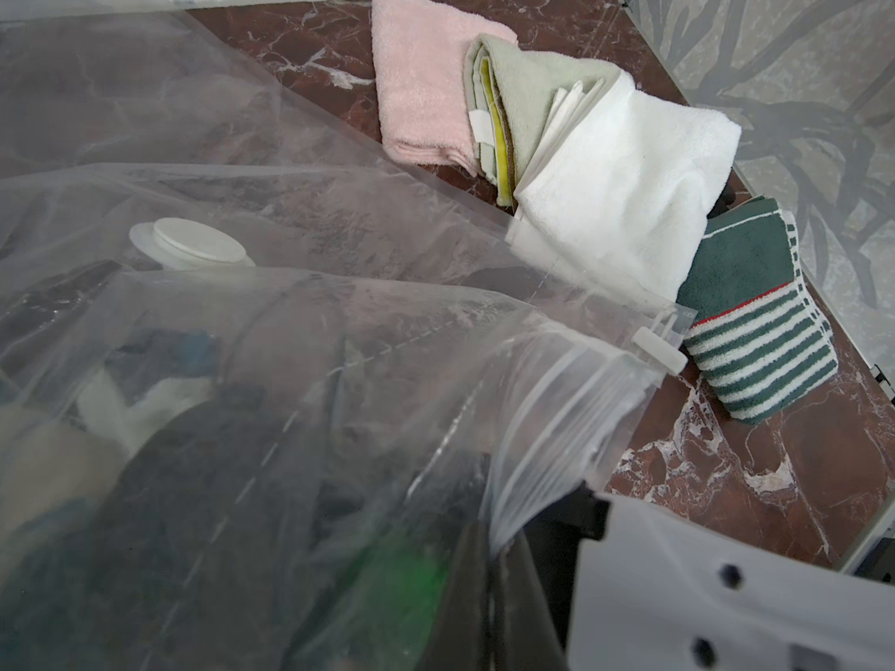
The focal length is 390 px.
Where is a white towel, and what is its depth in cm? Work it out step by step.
Location: (622, 184)
Edge pixels: (585, 271), (657, 99)
Apparent size = sqrt((657 - 585)^2 + (271 - 99)^2) = 186 px
Actual size: about 17.1 cm
Distance from the camera = focal length * actual size / apparent size = 390 * 17.1 / 186 = 35.9 cm
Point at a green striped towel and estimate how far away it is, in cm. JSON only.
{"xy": [758, 342], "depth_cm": 37.8}
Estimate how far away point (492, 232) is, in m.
0.38
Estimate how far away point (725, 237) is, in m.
0.39
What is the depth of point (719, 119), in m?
0.34
